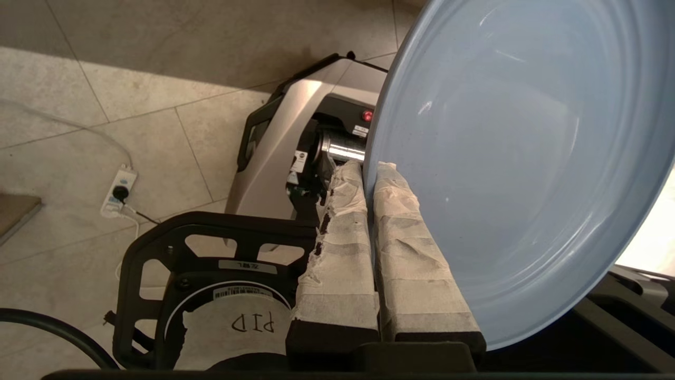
- What is the depth value of point x=135, y=20 in cm?
= 88.4
- Which one's further back, point x=85, y=179 or point x=22, y=79?
= point x=85, y=179
- I'd like to know the distance between point x=318, y=128 and point x=22, y=79. Measure in cm.
= 76.9
- What's the depth of point x=188, y=154 in this frame in cm?
= 106.3
- Checking: how far is point x=82, y=37 from my camera right now in cm?
= 86.9
